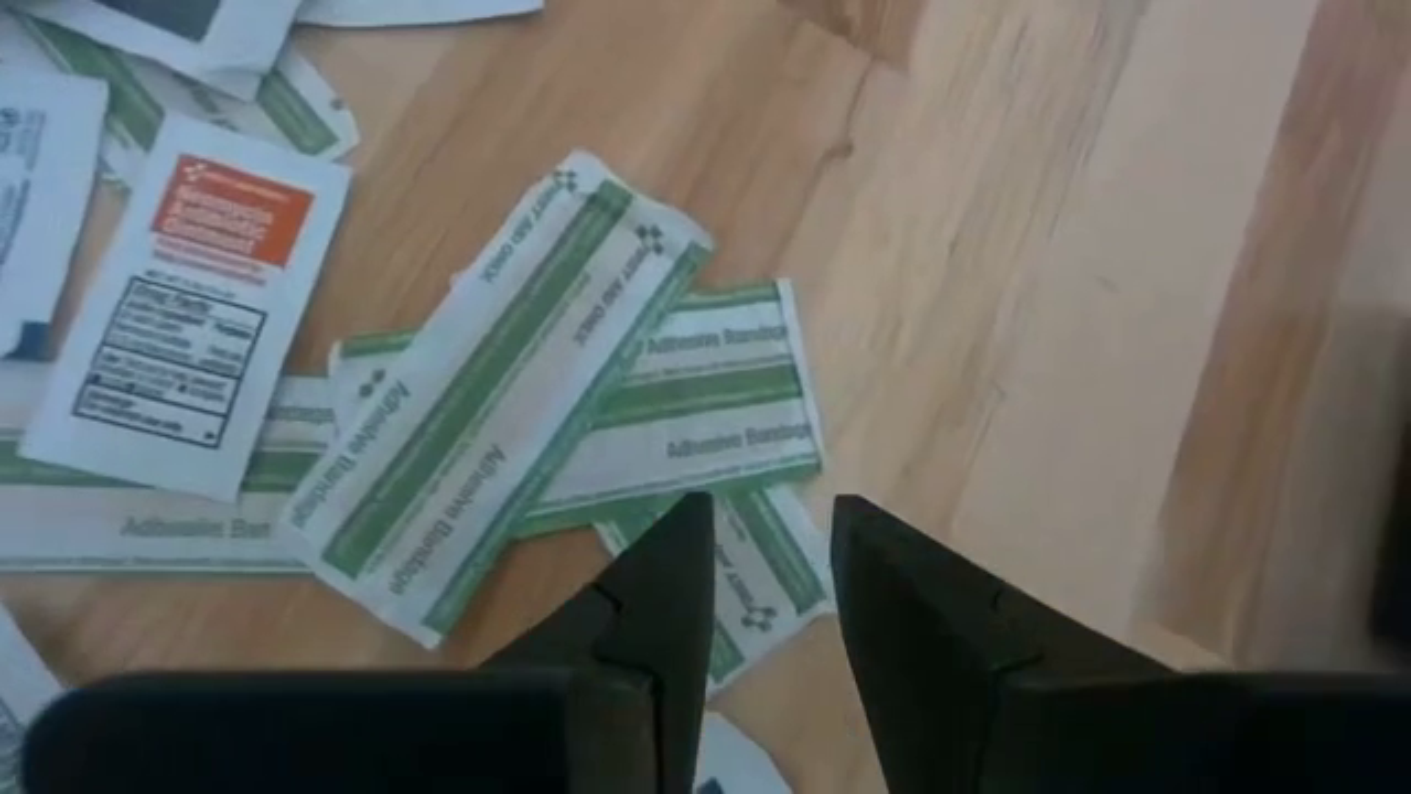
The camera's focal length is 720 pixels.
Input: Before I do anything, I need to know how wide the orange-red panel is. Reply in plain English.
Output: Somewhere near 1.5 centimetres.
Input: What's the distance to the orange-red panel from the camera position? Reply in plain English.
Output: 12.4 centimetres.
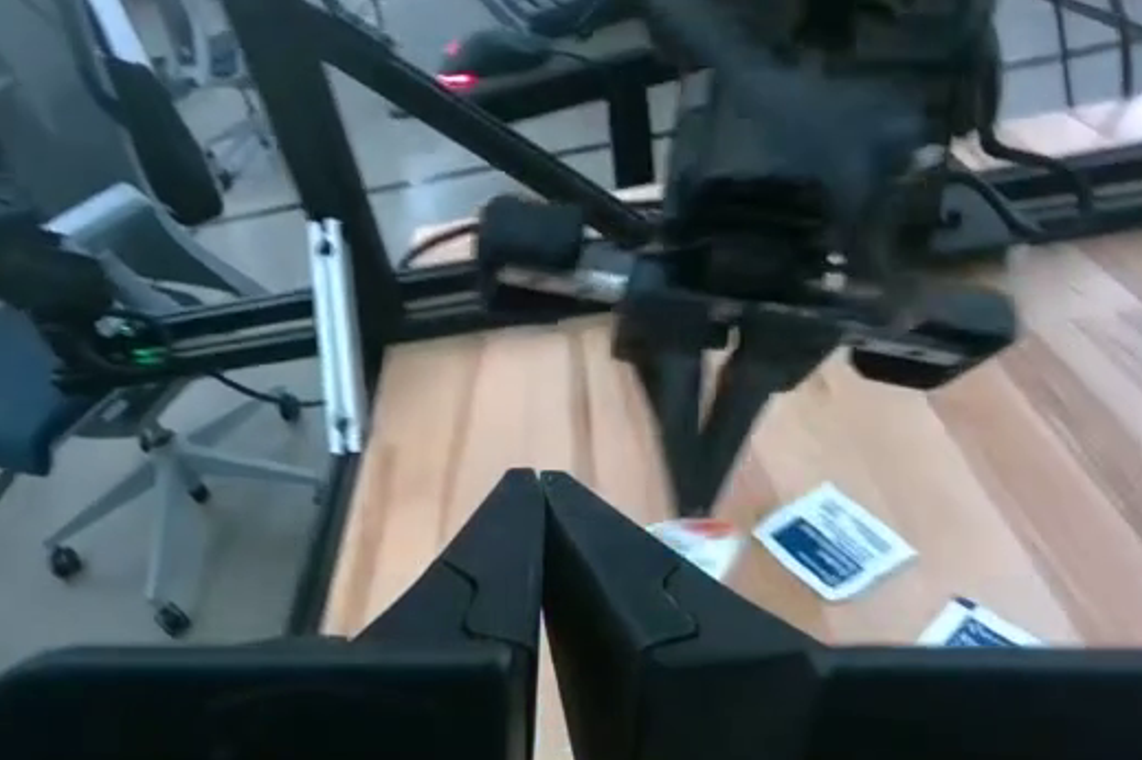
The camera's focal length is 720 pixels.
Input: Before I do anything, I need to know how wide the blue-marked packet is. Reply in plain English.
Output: Somewhere near 5.1 centimetres.
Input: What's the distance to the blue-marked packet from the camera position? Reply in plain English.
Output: 32.6 centimetres.
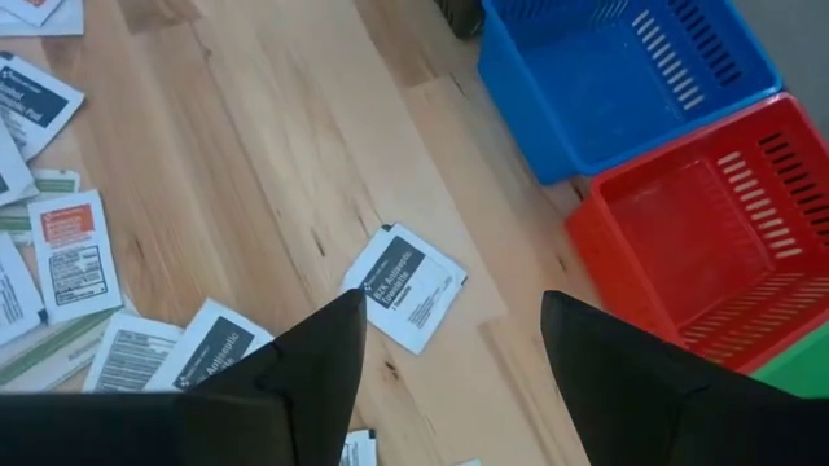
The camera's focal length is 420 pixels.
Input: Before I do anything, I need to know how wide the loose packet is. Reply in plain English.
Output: Somewhere near 5.7 centimetres.
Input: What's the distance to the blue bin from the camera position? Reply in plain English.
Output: 29.4 centimetres.
